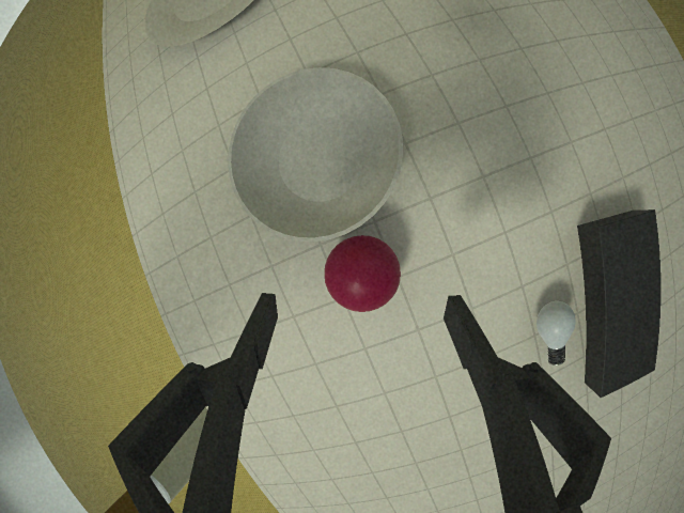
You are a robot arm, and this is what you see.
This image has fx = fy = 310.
Shift the hand to face the bulb: how much over and up or down?
Answer: Correction is 15.9 centimetres right and 4.6 centimetres down.
Shift the hand to face the box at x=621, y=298: how much over and up or down?
Answer: Correction is 22.6 centimetres right and 1.9 centimetres down.
Shift the hand to face the bowl at x=315, y=154: how much over and up or down?
Answer: Correction is 3.4 centimetres left and 6.2 centimetres up.
